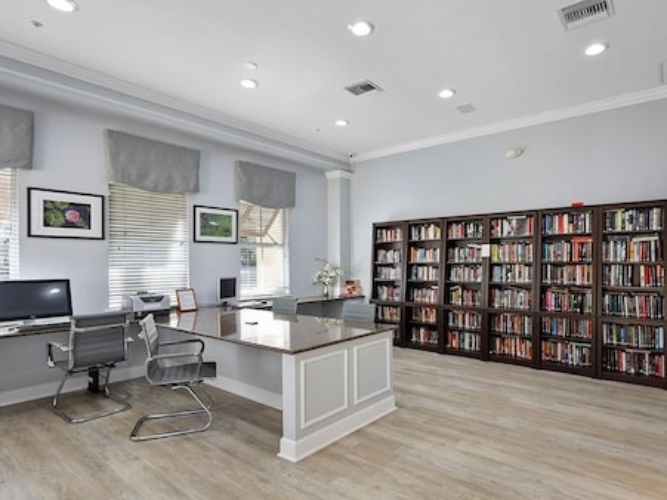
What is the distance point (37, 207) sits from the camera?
4.05 m

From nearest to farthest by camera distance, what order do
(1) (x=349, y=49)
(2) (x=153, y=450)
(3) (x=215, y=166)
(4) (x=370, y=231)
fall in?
(2) (x=153, y=450)
(1) (x=349, y=49)
(3) (x=215, y=166)
(4) (x=370, y=231)

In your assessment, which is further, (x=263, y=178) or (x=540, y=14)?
(x=263, y=178)

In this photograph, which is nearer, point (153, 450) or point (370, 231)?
point (153, 450)

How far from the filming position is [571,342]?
13.9ft

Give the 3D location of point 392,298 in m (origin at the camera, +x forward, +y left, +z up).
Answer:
(6.06, -0.94, -0.76)

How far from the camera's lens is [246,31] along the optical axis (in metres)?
3.27

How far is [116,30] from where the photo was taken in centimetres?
333

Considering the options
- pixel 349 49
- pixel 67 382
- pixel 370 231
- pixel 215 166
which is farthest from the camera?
pixel 370 231

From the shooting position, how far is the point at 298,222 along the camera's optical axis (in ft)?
20.8

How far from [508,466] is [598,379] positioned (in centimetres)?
236

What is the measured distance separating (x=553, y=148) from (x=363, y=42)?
9.22 feet

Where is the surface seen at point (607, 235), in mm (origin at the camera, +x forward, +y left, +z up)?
(4095, -3043, 155)

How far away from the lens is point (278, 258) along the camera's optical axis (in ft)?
20.1

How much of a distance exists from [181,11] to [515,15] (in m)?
2.40

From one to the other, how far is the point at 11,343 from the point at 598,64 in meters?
5.88

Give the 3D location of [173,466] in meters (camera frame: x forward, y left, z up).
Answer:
(2.53, 0.99, -1.36)

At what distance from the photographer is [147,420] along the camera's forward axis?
10.9 ft

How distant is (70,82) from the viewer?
393 cm

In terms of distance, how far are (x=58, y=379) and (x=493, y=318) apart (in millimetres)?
4782

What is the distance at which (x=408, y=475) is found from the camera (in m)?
2.25

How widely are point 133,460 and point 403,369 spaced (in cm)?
281

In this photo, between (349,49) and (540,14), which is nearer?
(540,14)
